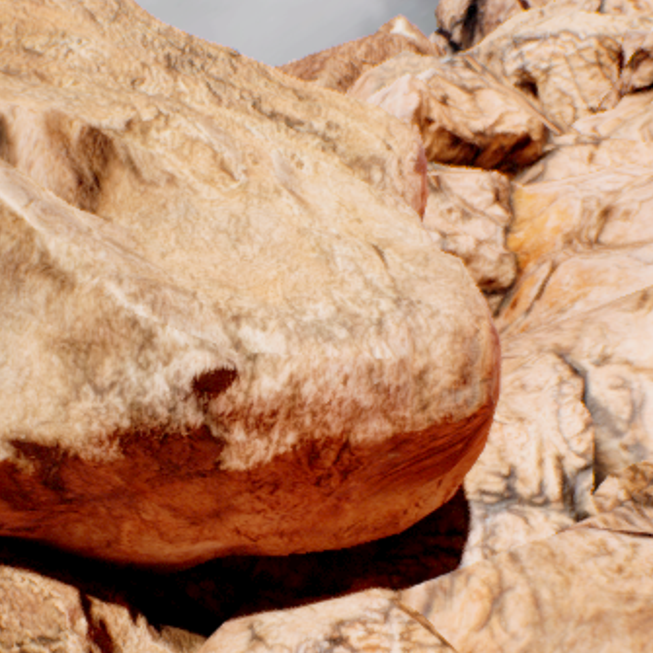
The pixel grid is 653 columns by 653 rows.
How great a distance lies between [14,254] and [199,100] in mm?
6727

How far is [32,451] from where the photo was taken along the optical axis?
5361 mm

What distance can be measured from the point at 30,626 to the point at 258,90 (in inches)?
374

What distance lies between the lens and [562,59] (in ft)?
176

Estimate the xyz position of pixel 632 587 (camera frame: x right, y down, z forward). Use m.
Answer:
(3.83, 3.35, 8.09)

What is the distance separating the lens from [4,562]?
7.18m

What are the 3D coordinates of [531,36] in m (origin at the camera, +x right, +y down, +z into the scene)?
(15.43, -22.24, 55.39)

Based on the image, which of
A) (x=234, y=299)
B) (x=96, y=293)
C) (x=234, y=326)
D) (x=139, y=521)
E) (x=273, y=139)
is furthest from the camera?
(x=273, y=139)

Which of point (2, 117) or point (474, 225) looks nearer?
point (2, 117)

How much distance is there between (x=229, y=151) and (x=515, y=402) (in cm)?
636

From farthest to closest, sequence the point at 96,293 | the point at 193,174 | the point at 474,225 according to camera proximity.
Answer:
1. the point at 474,225
2. the point at 193,174
3. the point at 96,293

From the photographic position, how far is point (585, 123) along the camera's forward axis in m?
43.4

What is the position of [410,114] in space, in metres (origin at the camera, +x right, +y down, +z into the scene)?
(2.03, -5.45, 17.84)

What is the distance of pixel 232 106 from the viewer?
11.1 m

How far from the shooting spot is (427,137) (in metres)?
18.0

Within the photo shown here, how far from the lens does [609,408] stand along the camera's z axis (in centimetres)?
1126

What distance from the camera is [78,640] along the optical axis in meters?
7.02

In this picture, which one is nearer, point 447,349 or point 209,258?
point 447,349

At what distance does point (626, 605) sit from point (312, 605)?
3932mm

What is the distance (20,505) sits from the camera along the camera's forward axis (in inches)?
231

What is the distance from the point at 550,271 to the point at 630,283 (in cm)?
197

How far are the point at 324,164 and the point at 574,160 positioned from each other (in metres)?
11.8

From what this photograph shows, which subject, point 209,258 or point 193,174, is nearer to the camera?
point 209,258
